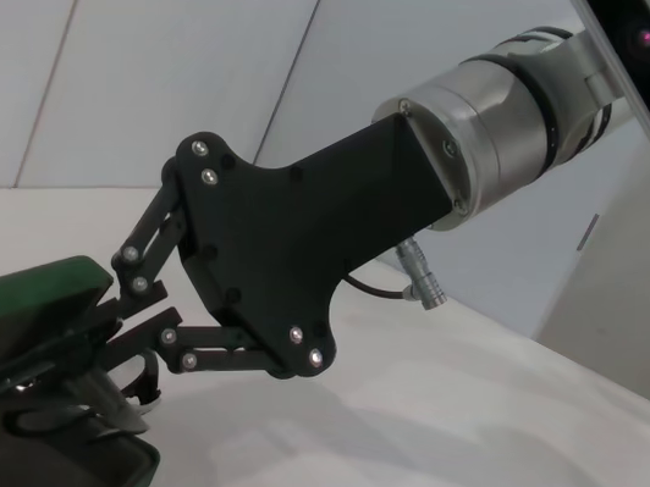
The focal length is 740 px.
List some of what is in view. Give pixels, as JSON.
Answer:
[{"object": "black glasses", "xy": [77, 407]}]

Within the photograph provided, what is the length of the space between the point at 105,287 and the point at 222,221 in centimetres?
5.9

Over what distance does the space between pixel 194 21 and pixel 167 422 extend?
451mm

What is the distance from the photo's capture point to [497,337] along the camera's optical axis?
0.783 meters

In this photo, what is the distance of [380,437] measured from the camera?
0.448 m

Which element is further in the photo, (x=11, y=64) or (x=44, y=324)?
(x=11, y=64)

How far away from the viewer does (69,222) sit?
57.4 centimetres

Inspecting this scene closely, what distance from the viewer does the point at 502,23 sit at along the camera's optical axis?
0.818 metres

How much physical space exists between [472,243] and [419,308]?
0.126 m

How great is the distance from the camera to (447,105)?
29.2 cm

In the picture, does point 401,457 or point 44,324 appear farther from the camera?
point 401,457

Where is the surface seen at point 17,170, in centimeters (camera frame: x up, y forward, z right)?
(5.8, 58.0, -24.2)

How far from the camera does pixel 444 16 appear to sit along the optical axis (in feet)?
2.756

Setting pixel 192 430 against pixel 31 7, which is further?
pixel 31 7

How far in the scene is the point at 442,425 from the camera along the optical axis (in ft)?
1.659

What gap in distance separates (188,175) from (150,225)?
0.023 metres

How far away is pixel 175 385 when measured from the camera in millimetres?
404

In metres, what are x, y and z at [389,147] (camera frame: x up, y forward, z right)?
(0.038, 0.294, 0.025)
